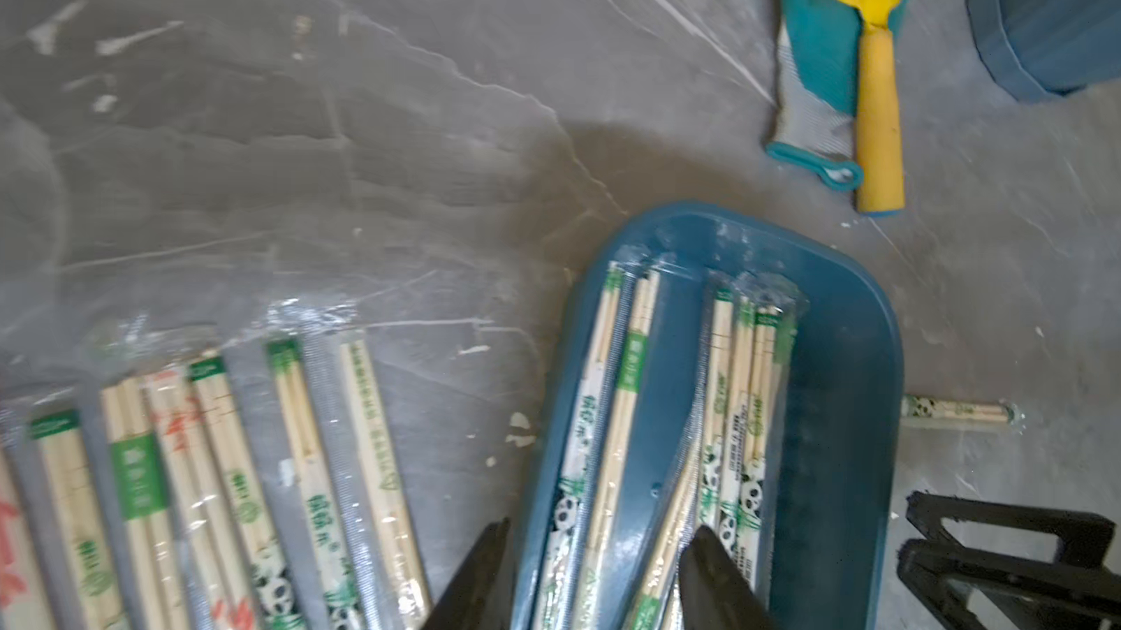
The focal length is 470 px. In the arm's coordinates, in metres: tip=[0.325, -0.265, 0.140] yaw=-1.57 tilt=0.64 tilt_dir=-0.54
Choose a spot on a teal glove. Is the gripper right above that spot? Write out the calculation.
Teal glove: pixel (821, 21)
Going straight down, the gripper lands at: (488, 425)
Error right in the picture ≈ 0.185 m
Error up in the picture ≈ 0.208 m
Picture right, in the arm's axes = (cos(yaw), sin(yaw)) = (cos(-1.57), sin(-1.57)) = (0.001, -1.000)
Picture up, in the arm's axes = (-sin(yaw), cos(yaw)) = (1.000, 0.001)
Move = error right × picture right + error up × picture up = 0.185 × (0.001, -1.000) + 0.208 × (1.000, 0.001) = (0.208, -0.185) m
Goal = tip + move = (0.325, -0.265) + (0.208, -0.185) = (0.533, -0.450) m
Length of the move = √(0.208² + (-0.185)²) = 0.278 m
Lined up (within 0.02 m)? 0.278 ≥ 0.02, so no
